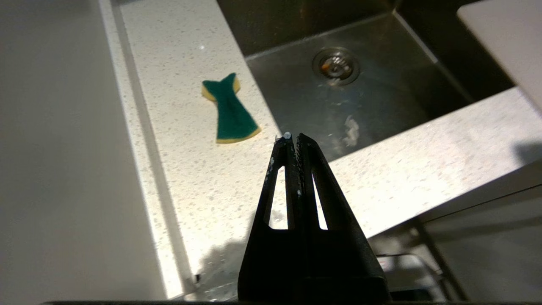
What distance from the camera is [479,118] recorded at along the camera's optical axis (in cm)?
35.6

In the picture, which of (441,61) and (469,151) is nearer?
(469,151)

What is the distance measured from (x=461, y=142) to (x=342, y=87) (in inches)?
13.46

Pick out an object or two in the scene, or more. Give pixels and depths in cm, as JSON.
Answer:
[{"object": "green-and-yellow sponge", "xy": [228, 110], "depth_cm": 33.9}]

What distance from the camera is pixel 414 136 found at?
34.1cm

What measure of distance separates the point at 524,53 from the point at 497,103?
0.379 feet

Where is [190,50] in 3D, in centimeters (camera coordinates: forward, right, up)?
(37.4, -10.9, 14.4)

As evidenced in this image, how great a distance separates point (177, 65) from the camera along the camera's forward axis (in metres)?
0.361

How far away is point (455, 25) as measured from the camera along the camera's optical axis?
606mm

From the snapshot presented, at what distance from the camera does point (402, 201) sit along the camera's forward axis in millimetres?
307

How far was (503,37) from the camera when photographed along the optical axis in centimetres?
41.7

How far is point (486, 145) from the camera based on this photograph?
1.114ft

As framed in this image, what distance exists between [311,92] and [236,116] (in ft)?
1.129

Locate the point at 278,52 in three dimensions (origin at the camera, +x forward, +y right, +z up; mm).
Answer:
(682, 19, 258)

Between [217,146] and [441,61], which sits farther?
[441,61]

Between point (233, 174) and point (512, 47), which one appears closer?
point (233, 174)

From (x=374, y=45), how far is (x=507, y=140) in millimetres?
439

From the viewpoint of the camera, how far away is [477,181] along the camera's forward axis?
0.321 metres
